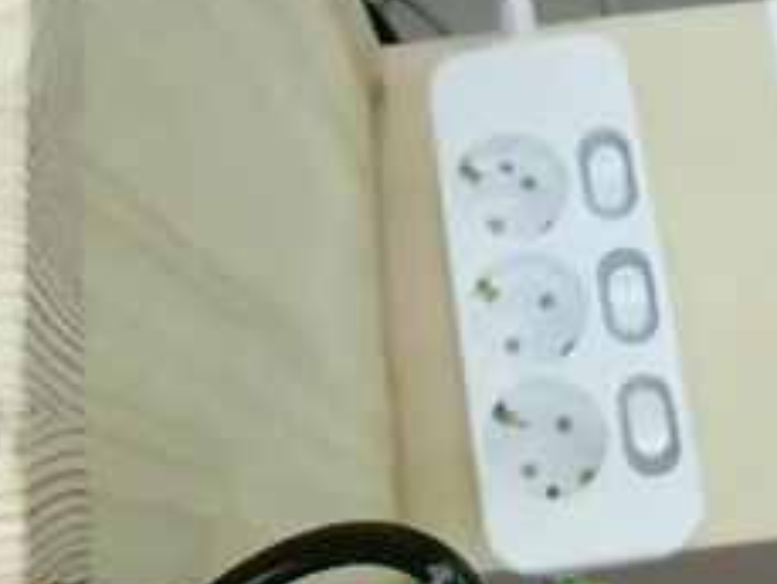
(1) Hey, how wide's the white power strip at (x=558, y=276)?
Solution: ~6.7cm
(2) Guess how far the white power strip at (x=558, y=276) is from the lens.
Solution: ~39.5cm
(3) What's the end-to-end length of the white power strip at (x=558, y=276)?
Solution: ~17.6cm
